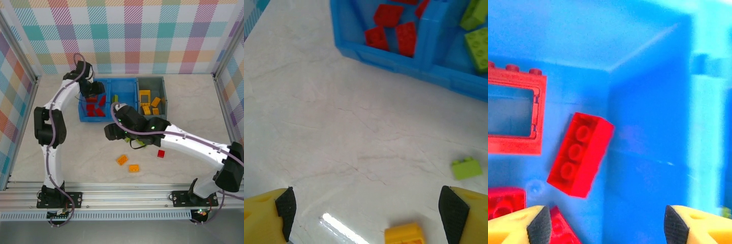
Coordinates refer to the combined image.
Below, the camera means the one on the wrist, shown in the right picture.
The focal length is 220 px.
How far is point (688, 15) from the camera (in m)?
0.11
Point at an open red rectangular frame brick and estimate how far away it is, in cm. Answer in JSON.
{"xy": [492, 114], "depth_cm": 17.1}
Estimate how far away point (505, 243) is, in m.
0.06
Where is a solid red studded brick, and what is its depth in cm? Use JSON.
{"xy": [580, 154], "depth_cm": 17.2}
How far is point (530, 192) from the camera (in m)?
0.18
